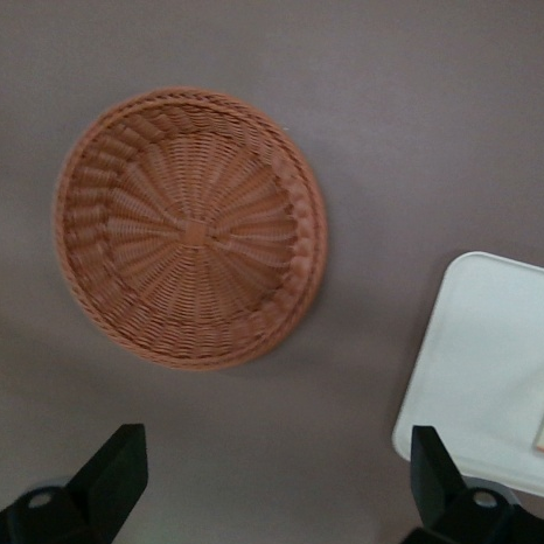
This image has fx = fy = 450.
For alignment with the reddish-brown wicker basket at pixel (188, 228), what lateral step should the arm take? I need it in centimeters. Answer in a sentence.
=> Centering the tool tip on the reddish-brown wicker basket at pixel (188, 228) calls for a sideways translation of 12.9 cm left.
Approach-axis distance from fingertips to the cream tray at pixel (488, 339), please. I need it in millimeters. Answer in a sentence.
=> Projected onto the approach axis, the distance from the fingertips to the cream tray at pixel (488, 339) comes to 351 mm.
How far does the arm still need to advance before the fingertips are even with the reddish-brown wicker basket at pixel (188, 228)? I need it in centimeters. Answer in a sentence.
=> Projected onto the approach axis, the distance from the fingertips to the reddish-brown wicker basket at pixel (188, 228) comes to 36.0 cm.
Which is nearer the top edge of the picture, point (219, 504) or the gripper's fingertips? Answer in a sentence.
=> The gripper's fingertips are closer to the top edge than point (219, 504).
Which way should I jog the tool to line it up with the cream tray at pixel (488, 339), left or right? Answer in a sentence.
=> Horizontally, the cream tray at pixel (488, 339) is offset from the gripper to the right.
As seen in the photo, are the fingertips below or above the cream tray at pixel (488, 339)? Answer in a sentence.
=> In the photo, the fingertips are below the cream tray at pixel (488, 339).
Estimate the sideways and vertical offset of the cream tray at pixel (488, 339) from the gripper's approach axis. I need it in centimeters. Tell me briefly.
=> Move 21.3 cm right and 6.8 cm down.
